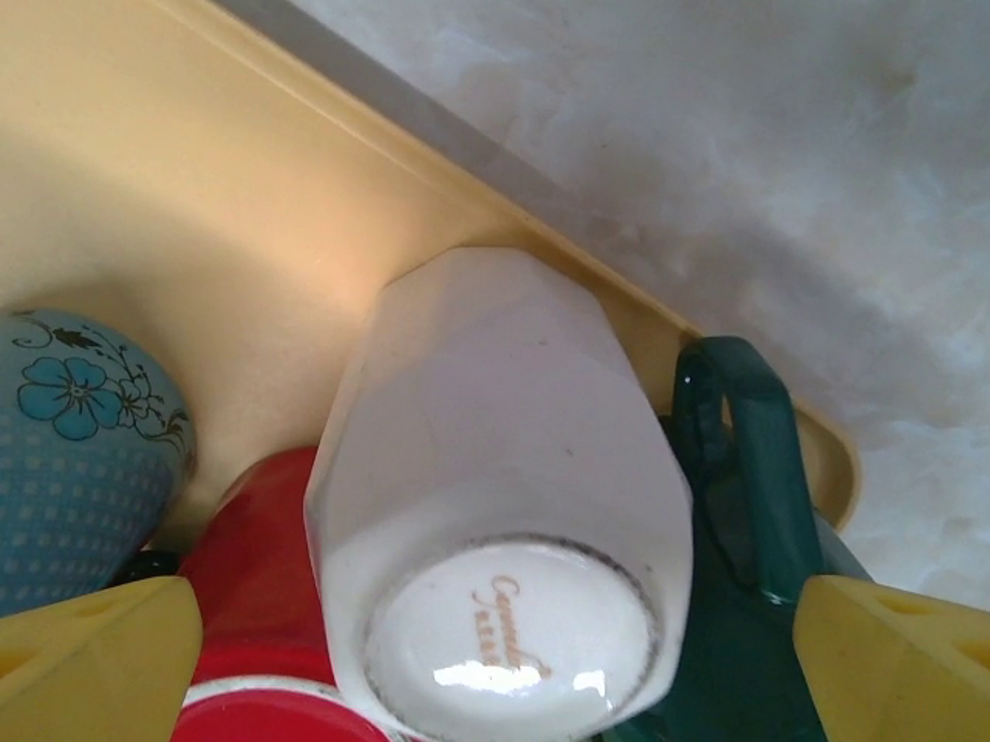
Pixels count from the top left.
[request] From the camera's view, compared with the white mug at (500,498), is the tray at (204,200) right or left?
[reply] left
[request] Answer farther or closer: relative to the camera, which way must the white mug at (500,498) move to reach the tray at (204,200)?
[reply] farther
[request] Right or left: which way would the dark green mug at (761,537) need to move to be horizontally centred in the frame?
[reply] left
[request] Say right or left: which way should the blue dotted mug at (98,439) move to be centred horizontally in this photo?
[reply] right
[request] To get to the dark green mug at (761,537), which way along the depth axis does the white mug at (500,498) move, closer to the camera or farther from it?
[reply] farther
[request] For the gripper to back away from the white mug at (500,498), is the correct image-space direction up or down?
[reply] down
